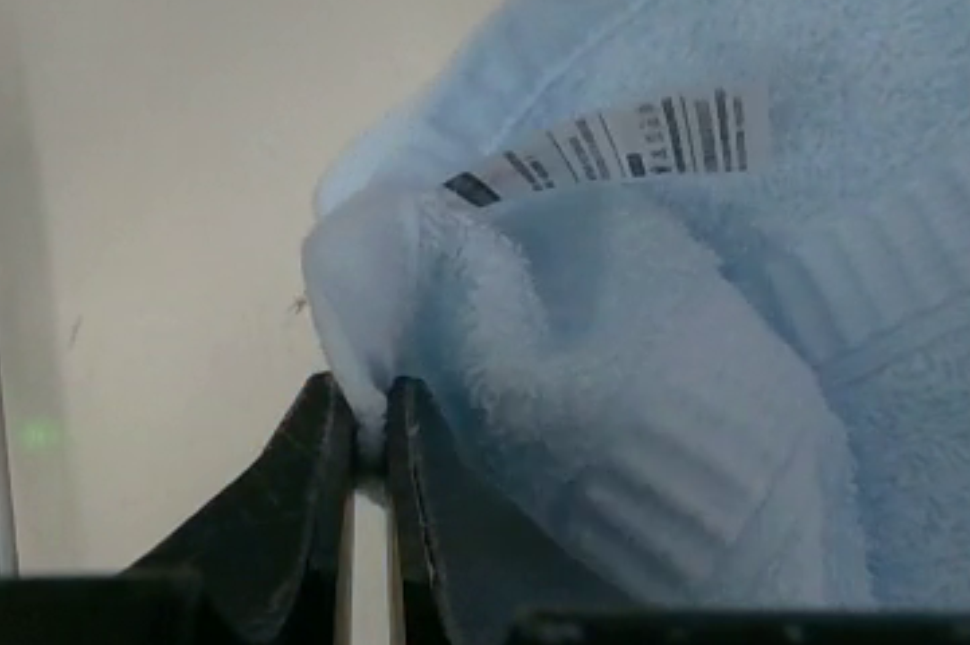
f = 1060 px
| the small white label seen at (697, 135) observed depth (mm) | 169 |
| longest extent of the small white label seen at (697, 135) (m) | 0.045 |
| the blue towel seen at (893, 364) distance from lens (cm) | 14.9 |
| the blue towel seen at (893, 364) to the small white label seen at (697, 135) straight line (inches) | 1.8 |
